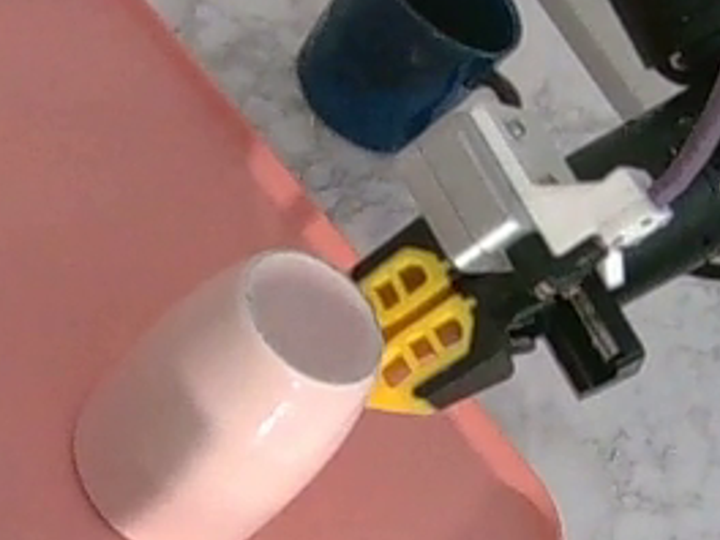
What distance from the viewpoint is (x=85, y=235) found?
43.9cm

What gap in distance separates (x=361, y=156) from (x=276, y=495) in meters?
0.27

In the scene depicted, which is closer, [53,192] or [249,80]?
[53,192]

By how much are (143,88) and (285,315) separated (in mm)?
218

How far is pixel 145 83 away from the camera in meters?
0.51

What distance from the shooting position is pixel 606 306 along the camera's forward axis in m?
0.36

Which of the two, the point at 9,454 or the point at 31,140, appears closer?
the point at 9,454

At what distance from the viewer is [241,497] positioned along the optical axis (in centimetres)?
34.9

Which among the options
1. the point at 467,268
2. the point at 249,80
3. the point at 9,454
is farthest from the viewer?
the point at 249,80

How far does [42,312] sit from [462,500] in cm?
20.3

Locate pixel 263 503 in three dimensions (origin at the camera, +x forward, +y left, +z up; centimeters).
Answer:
(35.7, 3.3, -7.9)

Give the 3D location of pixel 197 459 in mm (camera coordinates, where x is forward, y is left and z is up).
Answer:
(339, 53, -61)

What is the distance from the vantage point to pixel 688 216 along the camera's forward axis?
0.37m

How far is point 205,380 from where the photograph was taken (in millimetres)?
329

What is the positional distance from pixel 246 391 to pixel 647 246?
14.4 cm

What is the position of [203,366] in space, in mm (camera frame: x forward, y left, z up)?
(330, 49, -30)

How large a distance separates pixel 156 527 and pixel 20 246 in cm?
13.1

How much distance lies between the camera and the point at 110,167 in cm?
46.9

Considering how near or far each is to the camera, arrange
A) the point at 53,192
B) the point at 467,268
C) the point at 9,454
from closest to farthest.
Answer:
the point at 467,268
the point at 9,454
the point at 53,192

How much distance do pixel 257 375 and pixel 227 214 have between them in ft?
0.60

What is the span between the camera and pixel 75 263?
42.9cm

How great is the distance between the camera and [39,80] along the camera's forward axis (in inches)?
18.66

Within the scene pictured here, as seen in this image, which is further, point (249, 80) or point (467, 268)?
point (249, 80)
